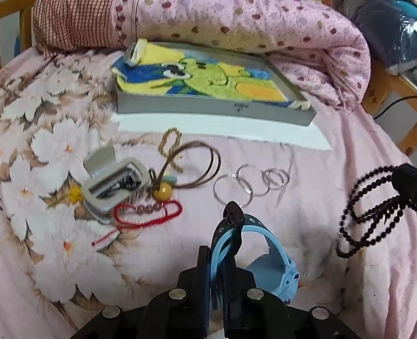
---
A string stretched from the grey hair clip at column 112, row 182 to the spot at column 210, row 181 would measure 10.7 centimetres.
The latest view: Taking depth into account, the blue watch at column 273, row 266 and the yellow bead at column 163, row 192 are 12.0 centimetres apart.
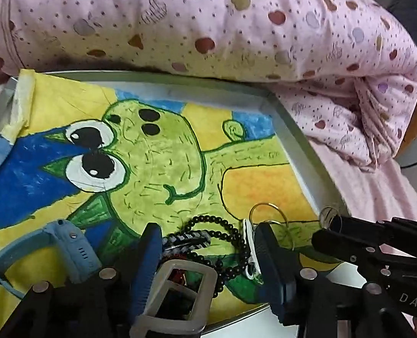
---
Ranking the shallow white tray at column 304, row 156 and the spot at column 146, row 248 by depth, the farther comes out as the shallow white tray at column 304, row 156.
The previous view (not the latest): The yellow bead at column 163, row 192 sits 19.6 centimetres from the camera.
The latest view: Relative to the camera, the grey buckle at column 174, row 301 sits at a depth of 13.9 centimetres.
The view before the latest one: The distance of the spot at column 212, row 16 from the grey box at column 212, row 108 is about 24.2 centimetres.
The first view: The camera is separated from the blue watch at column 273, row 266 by 11.6 centimetres.
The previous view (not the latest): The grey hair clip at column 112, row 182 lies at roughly 17.0 centimetres from the camera.
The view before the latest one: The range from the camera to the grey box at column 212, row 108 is 31.3 centimetres.
